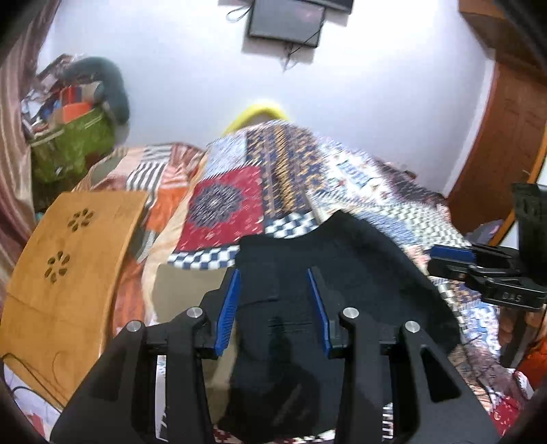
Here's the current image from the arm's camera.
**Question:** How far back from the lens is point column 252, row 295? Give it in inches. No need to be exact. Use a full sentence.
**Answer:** The estimated depth of point column 252, row 295 from the camera is 7 inches.

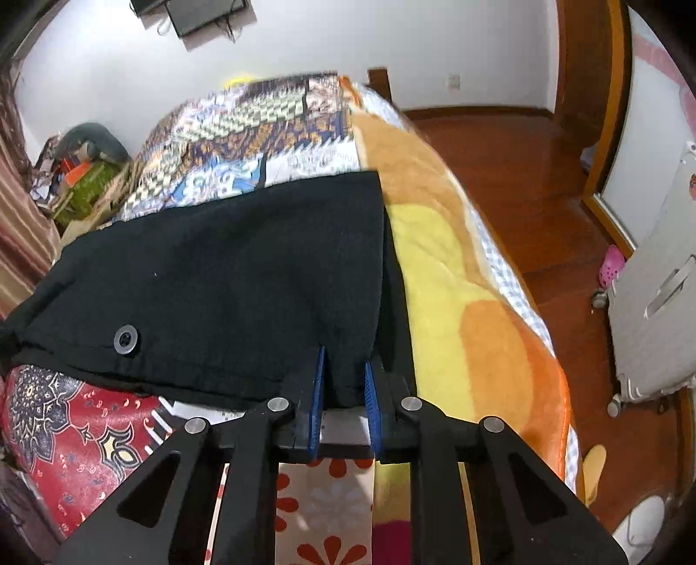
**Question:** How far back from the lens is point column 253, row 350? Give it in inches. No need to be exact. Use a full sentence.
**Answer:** The estimated depth of point column 253, row 350 from the camera is 5 inches.

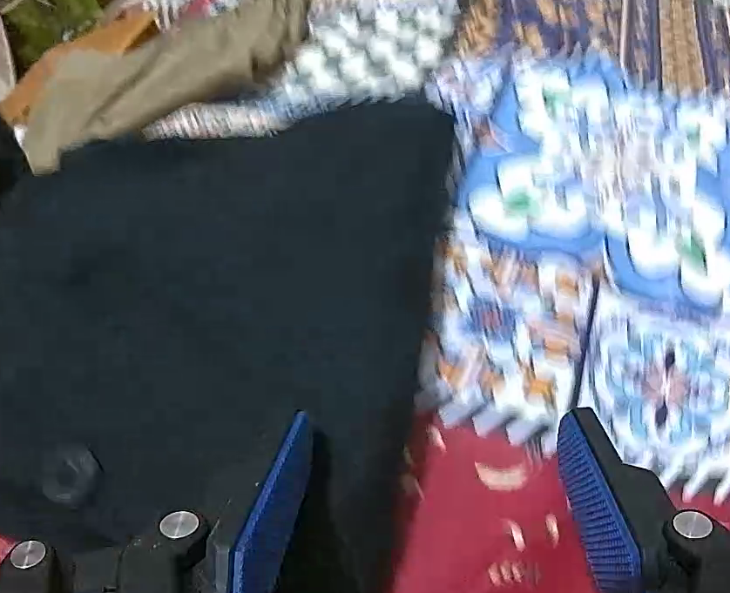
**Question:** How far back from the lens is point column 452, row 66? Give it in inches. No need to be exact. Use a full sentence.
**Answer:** The estimated depth of point column 452, row 66 from the camera is 11 inches.

